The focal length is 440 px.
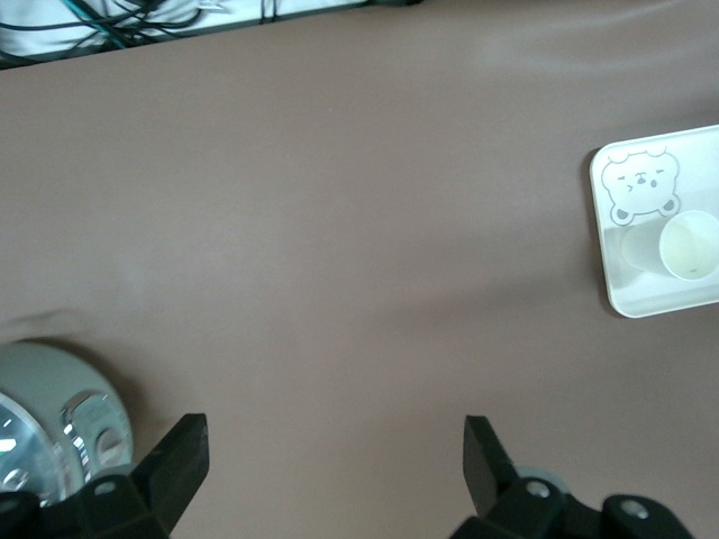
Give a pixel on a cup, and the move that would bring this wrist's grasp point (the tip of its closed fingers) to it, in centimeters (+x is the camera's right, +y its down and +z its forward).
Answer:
(689, 245), offset (37.5, -9.5, 31.9)

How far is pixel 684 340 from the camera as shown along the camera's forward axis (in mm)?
561

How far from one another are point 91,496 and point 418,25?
56.9 cm

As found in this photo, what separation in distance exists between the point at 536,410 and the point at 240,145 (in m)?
0.495

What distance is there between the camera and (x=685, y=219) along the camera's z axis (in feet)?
1.544

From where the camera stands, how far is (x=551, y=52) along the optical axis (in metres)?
0.536

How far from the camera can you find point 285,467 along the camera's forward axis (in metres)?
0.541

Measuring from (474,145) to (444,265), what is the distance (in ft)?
0.501

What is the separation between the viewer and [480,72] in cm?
53.2

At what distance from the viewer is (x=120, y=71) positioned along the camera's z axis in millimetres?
511

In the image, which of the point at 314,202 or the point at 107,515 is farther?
the point at 314,202

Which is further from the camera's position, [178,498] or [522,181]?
[522,181]

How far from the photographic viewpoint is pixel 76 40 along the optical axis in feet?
1.678

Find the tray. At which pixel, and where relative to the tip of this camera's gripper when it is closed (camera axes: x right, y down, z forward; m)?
[629,286], offset (0.349, -0.046, 0.385)

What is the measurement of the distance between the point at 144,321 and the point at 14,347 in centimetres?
13.3

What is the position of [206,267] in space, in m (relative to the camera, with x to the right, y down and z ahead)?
(-0.190, -0.008, 0.525)

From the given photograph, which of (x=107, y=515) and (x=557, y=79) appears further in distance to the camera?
(x=557, y=79)

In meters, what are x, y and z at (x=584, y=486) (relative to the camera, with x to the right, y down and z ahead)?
(0.289, 0.277, 0.562)

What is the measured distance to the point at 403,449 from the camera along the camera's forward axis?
0.547 metres
